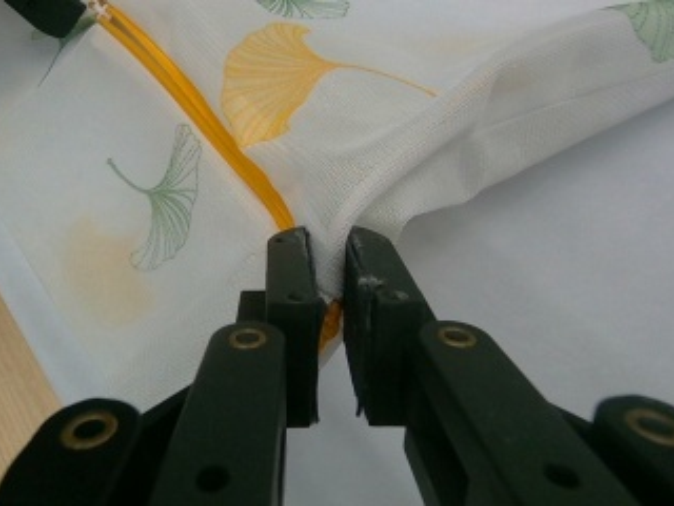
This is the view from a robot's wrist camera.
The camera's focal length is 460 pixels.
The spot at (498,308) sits 156 mm from the camera.
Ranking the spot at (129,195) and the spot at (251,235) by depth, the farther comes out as the spot at (129,195).
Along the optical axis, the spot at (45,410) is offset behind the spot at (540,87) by 36 mm.
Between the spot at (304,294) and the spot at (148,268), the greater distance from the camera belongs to the spot at (148,268).
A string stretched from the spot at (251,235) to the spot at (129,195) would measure 66 mm.
